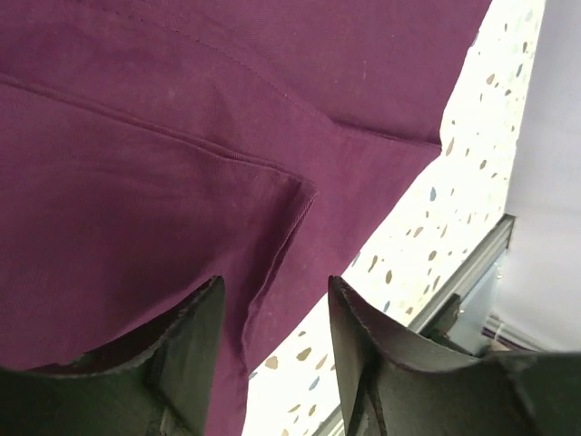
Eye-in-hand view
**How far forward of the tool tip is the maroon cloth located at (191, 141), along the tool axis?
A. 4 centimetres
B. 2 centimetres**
A. 4 centimetres

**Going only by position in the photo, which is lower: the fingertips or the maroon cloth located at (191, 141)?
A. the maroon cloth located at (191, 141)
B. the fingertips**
B. the fingertips

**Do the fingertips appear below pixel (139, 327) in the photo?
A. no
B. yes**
A. no

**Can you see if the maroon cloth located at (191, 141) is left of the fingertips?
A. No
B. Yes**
B. Yes

